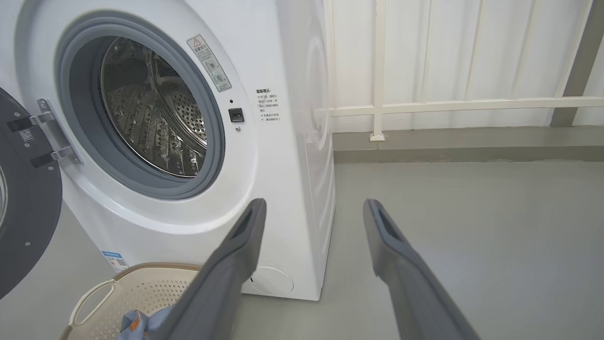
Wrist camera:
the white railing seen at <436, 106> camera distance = 101.5 centimeters
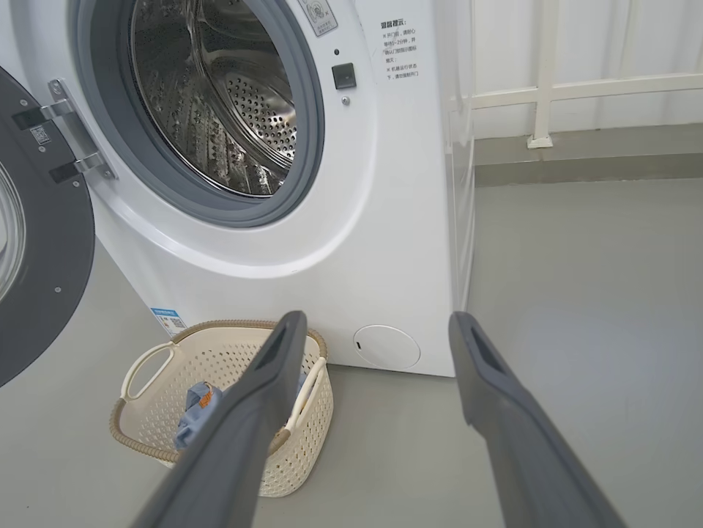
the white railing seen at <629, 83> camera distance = 86.8 centimeters
